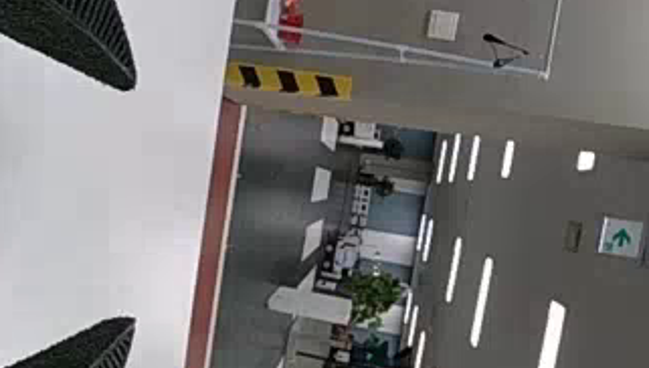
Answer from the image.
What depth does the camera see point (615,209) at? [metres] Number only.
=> 3.16
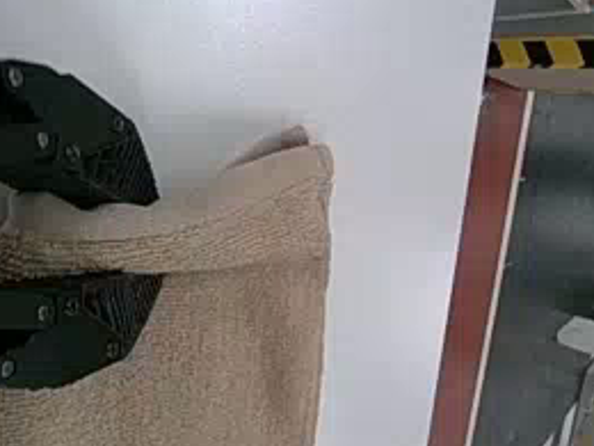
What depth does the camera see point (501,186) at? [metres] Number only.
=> 2.67
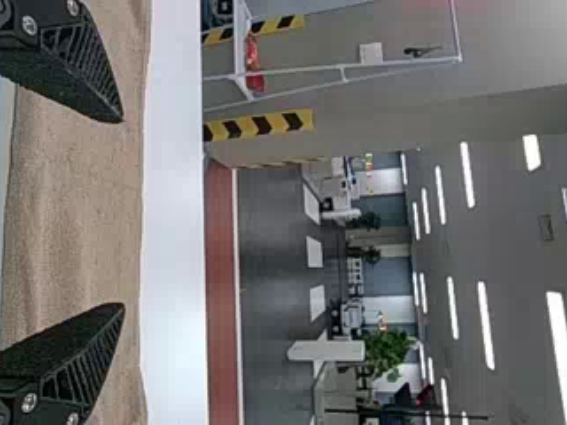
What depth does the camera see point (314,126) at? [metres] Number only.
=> 2.29
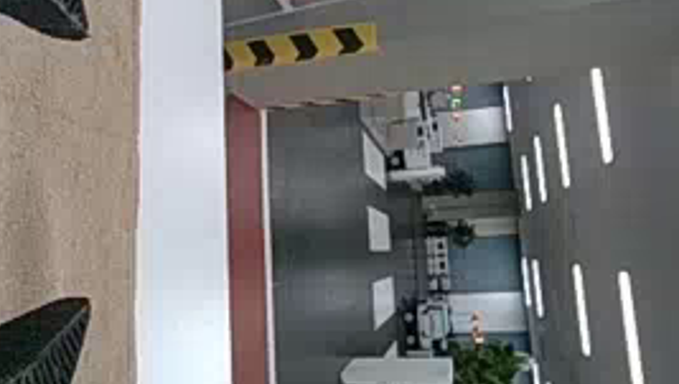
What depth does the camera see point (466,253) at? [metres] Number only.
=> 13.58
